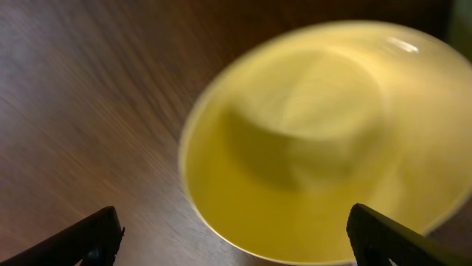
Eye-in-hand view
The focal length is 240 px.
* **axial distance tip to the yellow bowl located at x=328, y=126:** 55 mm
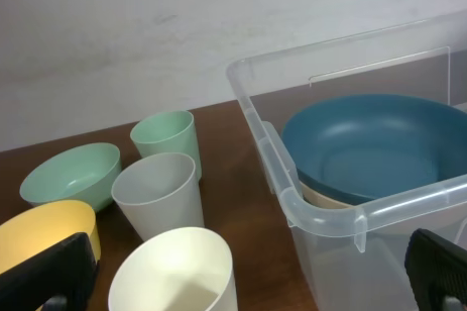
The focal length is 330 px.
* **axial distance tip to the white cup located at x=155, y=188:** 202 mm
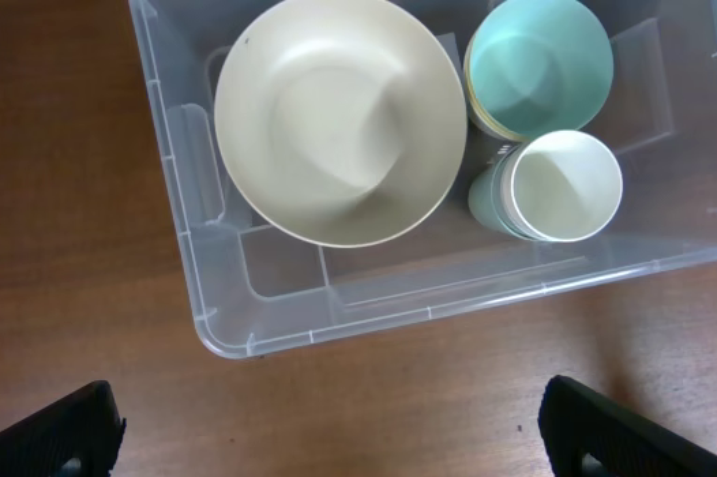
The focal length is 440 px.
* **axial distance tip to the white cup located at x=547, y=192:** 272 mm
